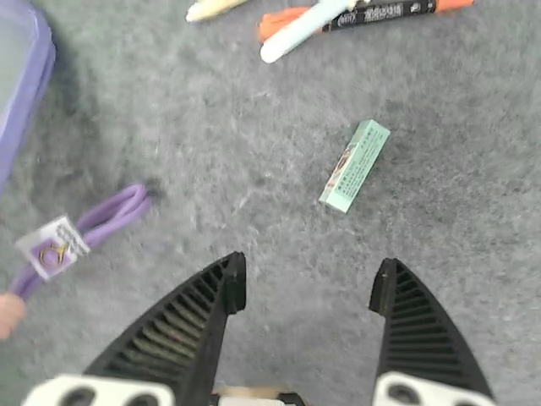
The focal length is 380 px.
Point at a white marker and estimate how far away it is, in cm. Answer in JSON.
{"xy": [308, 25], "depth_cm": 23.4}
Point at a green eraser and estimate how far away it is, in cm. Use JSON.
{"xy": [355, 164], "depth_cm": 24.1}
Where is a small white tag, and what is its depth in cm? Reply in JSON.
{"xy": [52, 246], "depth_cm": 22.8}
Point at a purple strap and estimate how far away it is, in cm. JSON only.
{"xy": [93, 222], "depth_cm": 25.4}
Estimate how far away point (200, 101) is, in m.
0.254
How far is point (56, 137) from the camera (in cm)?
25.3
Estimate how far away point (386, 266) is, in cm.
12.3
